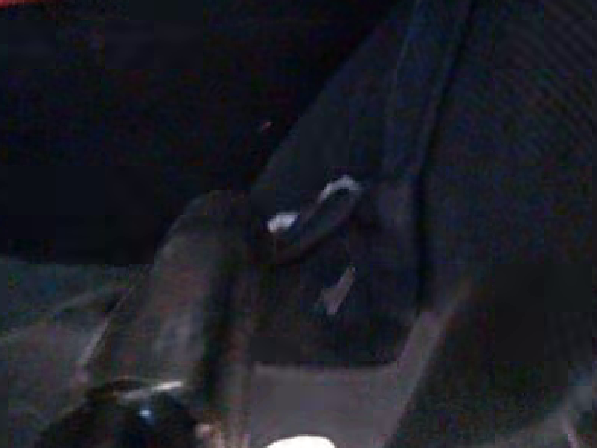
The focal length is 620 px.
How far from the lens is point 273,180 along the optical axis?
9.7 cm

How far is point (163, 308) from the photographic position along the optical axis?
0.208 feet

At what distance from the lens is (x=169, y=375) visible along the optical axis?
0.057 meters

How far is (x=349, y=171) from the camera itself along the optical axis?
89 millimetres

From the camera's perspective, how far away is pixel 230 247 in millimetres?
73

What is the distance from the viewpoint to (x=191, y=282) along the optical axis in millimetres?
66

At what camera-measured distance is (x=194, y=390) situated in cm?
5.7

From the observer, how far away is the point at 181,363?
0.191ft

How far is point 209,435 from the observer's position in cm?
5.9
